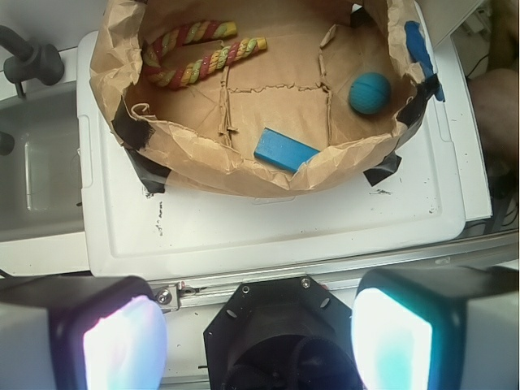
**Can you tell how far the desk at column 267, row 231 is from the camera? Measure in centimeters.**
28.0 centimeters

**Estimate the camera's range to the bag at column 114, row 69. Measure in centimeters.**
19.1 centimeters

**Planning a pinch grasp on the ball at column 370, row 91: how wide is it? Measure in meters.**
0.037 meters

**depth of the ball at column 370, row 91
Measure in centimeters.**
25.2 centimeters

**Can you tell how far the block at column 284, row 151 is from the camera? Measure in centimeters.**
27.0 centimeters

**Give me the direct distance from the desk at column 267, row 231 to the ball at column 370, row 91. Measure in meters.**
0.171 meters

